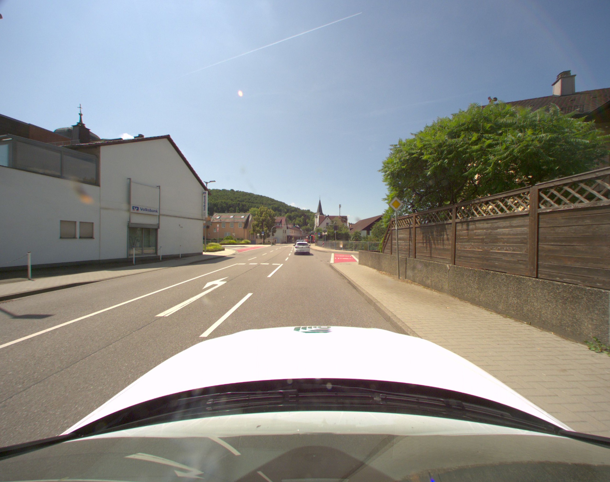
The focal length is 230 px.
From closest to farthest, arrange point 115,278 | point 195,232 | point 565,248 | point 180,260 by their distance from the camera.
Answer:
point 565,248, point 115,278, point 180,260, point 195,232

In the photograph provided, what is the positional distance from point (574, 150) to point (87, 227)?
65.0ft

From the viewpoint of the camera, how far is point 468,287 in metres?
5.15

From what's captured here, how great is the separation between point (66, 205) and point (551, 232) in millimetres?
18644

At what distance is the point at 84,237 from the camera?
1290cm

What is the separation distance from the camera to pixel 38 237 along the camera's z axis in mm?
10961

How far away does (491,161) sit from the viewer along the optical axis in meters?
4.57

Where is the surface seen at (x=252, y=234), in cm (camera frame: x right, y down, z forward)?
(-1773, -143, 7110)

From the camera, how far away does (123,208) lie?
14845 mm

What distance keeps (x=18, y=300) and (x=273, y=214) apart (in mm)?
60134

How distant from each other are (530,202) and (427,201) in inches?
221

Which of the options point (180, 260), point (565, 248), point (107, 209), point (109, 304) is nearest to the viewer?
point (565, 248)

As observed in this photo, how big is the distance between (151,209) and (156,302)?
538 inches

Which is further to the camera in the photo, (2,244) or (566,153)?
(2,244)

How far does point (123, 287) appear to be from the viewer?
7408 mm

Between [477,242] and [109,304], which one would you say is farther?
[109,304]

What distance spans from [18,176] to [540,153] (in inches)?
726

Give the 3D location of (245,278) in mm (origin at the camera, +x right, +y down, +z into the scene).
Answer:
(-2526, 1534, 9087)

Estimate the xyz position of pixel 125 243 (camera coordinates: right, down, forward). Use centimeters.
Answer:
(-1202, 22, 1496)

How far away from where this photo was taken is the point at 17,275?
30.7ft

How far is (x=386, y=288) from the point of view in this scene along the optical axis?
6.63m

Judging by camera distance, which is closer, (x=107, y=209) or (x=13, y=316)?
(x=13, y=316)

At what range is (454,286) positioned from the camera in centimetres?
563
